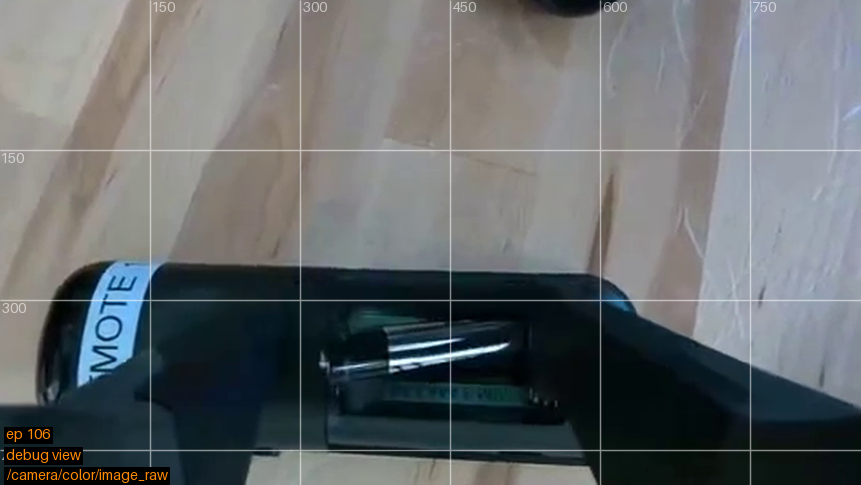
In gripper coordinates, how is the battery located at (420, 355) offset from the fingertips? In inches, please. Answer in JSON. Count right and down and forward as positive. {"right_in": 0.0, "down_in": 0.3, "forward_in": -0.3}
